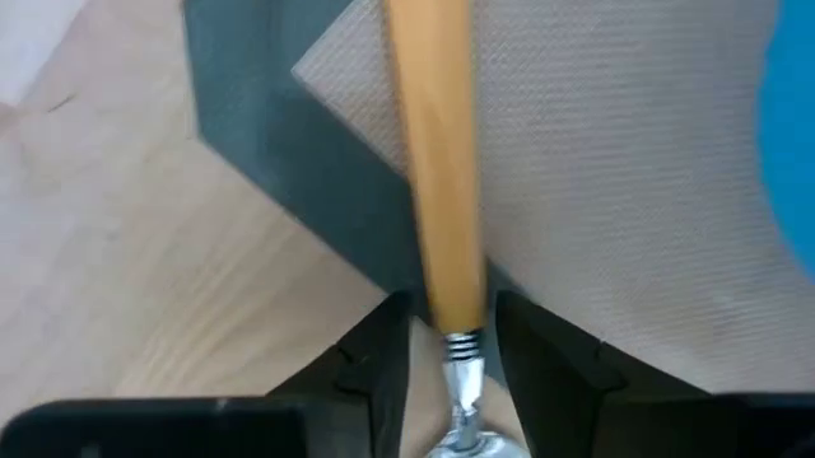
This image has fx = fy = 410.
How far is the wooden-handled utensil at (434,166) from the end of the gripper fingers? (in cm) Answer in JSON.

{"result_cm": 4}

